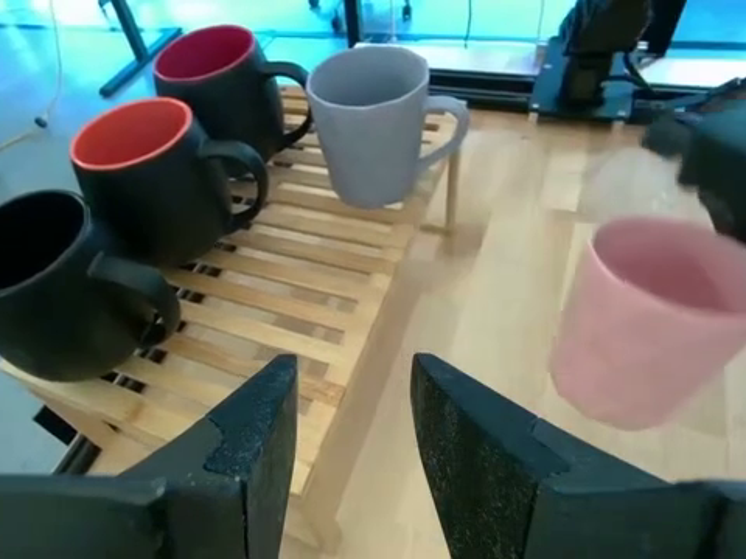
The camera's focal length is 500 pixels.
Input: Dragging a cursor across the photo from the right edge to the left edge, which would it pass first, the lavender-grey mug at (372, 124) or the pink mug at (659, 319)?
Output: the pink mug
Input: Cutting the photo along a vertical line between the lavender-grey mug at (372, 124) and the black mug at (38, 288), which half, left or right, would the black mug at (38, 288) end up in?
Output: left
Input: In a frame centered on the black mug at (38, 288) with image x pointing right, is the x coordinate of the pink mug at (659, 319) negative or positive?
Output: positive
Input: A horizontal line sweeps down the photo from the top edge. Which of the lavender-grey mug at (372, 124) or the pink mug at (659, 319) does it touch first?
Output: the lavender-grey mug
